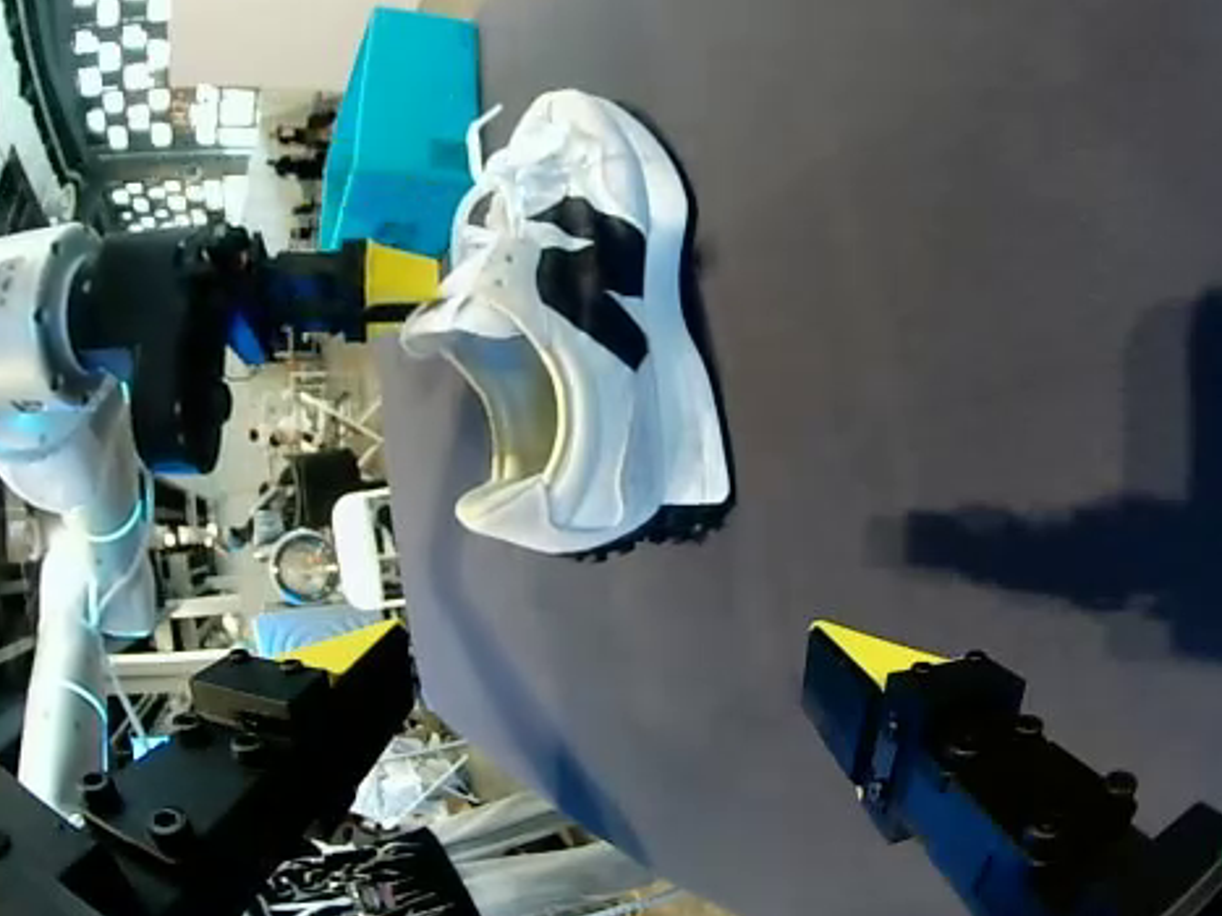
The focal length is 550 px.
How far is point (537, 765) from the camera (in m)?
0.496
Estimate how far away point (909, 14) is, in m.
0.158
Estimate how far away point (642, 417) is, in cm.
25.7
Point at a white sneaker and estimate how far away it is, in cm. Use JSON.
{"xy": [558, 312], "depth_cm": 24.6}
